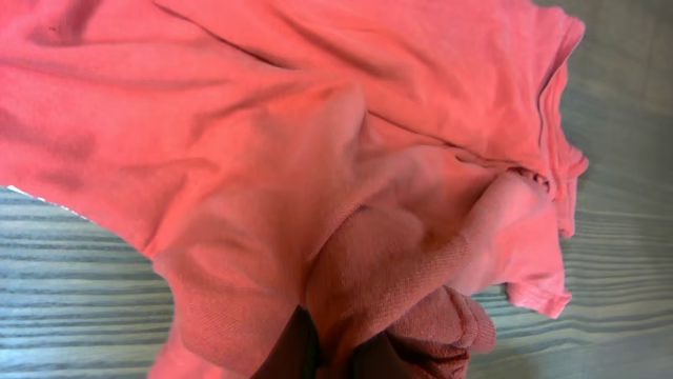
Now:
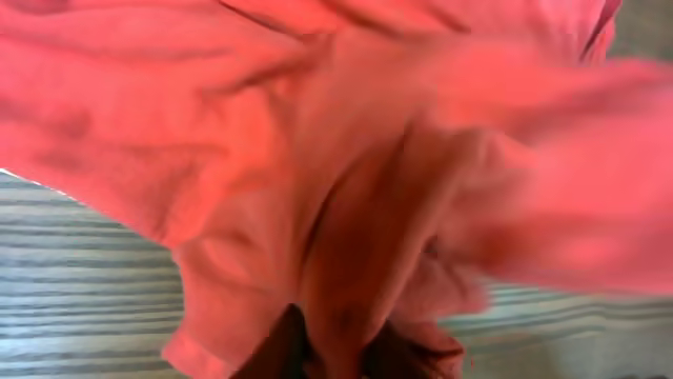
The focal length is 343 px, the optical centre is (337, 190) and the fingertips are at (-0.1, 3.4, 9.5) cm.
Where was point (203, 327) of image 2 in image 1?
[199, 335]
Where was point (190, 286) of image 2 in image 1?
[181, 294]
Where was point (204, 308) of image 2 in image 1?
[198, 315]
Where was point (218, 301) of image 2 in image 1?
[213, 307]
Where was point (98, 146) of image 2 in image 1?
[100, 166]
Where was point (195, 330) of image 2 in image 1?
[190, 337]
